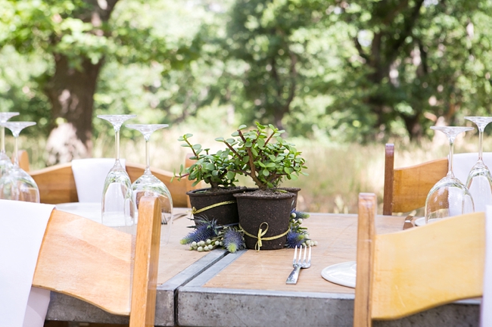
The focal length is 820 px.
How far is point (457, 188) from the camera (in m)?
1.57
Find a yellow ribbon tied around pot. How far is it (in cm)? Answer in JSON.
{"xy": [262, 235], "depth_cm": 156.0}
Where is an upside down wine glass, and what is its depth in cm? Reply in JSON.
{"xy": [117, 186], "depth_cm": 161.9}
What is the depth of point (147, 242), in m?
1.24
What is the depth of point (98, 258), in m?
1.25
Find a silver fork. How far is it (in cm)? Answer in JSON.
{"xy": [299, 264], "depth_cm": 144.0}
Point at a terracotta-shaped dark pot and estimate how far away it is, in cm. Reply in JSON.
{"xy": [214, 199], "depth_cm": 162.6}
